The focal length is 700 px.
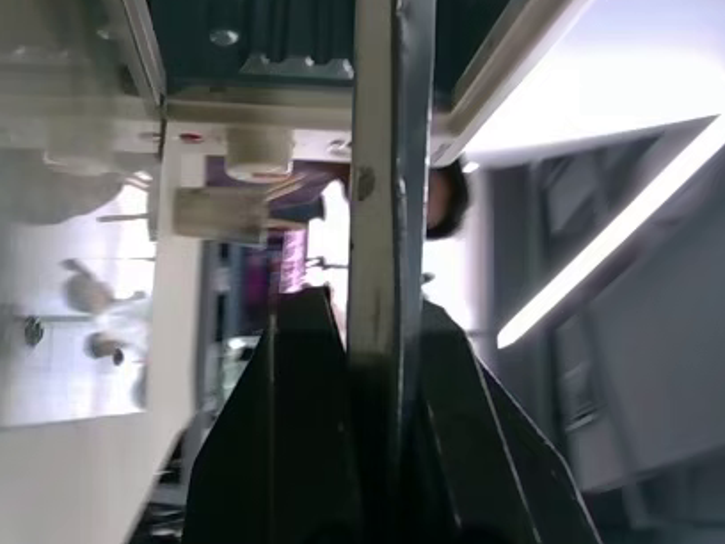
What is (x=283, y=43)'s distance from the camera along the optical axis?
1.202ft

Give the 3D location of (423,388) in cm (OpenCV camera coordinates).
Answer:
(0.6, 1.1, 6.9)

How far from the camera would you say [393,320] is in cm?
6.8

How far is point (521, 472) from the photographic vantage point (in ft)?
0.215

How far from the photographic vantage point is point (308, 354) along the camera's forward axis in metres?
0.073

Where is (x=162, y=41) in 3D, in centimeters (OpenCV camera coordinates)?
(-10.3, -11.9, 35.1)

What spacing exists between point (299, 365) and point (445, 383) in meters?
0.015

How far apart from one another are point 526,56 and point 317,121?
0.118 m

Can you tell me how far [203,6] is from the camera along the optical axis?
0.352 metres

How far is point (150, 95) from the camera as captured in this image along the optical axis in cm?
35.9

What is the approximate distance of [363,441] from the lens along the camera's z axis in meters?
0.070

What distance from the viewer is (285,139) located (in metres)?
0.403

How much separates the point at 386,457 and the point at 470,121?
32.5 centimetres

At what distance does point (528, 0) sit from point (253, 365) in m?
0.274

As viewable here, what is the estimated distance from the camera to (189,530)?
0.059 metres

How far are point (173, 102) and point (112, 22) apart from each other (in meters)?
0.086

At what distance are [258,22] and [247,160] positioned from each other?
8.1 centimetres

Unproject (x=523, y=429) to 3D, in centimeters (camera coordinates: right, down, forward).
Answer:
(1.5, 1.5, 7.0)
